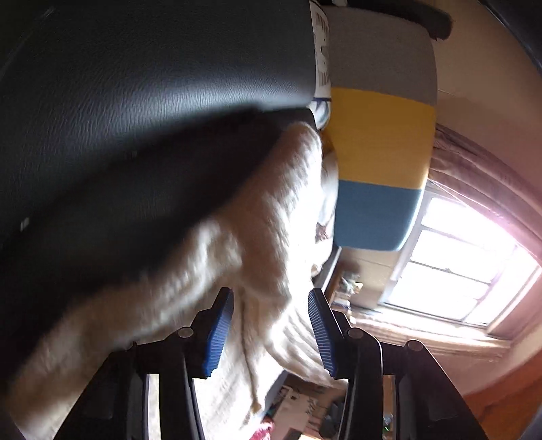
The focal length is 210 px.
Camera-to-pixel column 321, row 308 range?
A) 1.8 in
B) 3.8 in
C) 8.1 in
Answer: B
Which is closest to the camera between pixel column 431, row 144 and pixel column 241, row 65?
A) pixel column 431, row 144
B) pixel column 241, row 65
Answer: B
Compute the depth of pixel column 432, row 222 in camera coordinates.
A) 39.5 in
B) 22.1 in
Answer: A
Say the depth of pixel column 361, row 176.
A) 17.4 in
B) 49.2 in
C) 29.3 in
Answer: C
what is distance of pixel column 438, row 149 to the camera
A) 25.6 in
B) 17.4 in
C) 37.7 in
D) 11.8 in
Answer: A
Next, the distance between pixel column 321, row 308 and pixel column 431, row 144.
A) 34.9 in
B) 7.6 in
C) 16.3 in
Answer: A
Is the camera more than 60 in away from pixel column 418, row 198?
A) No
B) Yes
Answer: A
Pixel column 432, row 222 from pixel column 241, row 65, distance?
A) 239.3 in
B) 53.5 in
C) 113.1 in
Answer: B
